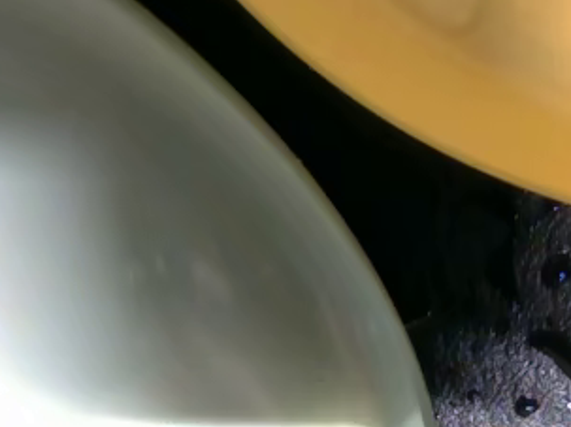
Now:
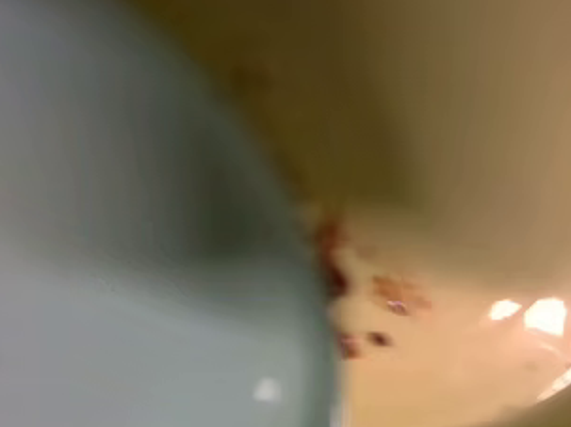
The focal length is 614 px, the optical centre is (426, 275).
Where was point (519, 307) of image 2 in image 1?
out of view
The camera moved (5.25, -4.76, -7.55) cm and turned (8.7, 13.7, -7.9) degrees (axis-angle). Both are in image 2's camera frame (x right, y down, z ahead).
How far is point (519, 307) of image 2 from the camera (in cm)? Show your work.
Match in image 1: out of view, so can't triangulate
Depth ≈ 15.5 cm
